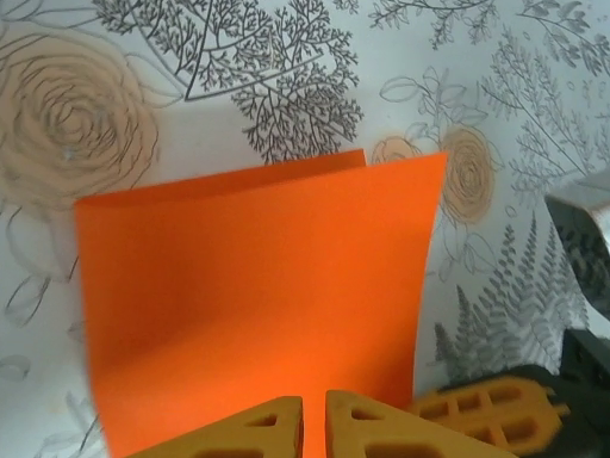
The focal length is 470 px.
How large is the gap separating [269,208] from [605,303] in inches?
4.07

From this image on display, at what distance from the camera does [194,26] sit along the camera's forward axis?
0.12 meters

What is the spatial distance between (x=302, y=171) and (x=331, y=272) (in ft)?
0.10

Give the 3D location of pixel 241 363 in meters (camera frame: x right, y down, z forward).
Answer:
(-0.017, 0.037, 0.128)

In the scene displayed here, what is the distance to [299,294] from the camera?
137mm

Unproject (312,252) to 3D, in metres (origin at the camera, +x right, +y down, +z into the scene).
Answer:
(0.002, 0.007, 0.137)

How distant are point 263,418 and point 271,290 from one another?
0.05 metres

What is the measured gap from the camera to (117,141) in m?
0.11

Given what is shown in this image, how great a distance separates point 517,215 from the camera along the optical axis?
0.707 feet

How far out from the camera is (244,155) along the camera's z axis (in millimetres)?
131

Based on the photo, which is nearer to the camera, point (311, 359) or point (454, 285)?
point (311, 359)

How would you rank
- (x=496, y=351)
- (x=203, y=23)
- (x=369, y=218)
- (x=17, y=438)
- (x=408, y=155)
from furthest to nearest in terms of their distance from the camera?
(x=496, y=351)
(x=408, y=155)
(x=369, y=218)
(x=203, y=23)
(x=17, y=438)

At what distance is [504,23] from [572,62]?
0.214ft

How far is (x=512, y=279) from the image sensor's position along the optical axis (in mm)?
213

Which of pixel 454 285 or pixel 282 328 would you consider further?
pixel 454 285

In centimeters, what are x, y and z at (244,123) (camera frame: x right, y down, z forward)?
(-1.7, -2.9, 13.2)

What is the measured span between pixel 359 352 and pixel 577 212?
77 mm

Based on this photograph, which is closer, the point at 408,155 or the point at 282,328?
the point at 282,328

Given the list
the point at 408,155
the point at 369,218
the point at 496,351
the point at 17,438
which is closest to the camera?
the point at 17,438

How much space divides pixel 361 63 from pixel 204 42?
57mm

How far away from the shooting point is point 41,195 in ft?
0.33

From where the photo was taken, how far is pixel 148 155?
0.12 m

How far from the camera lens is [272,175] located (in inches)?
5.36
